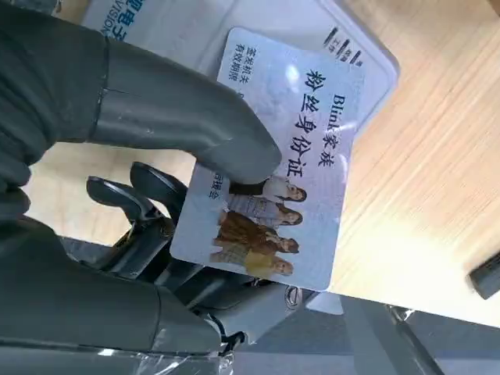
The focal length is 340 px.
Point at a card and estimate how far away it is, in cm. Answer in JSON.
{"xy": [257, 230], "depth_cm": 12.0}
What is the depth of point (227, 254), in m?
0.117
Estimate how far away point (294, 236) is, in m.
0.121
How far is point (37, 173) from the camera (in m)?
0.150
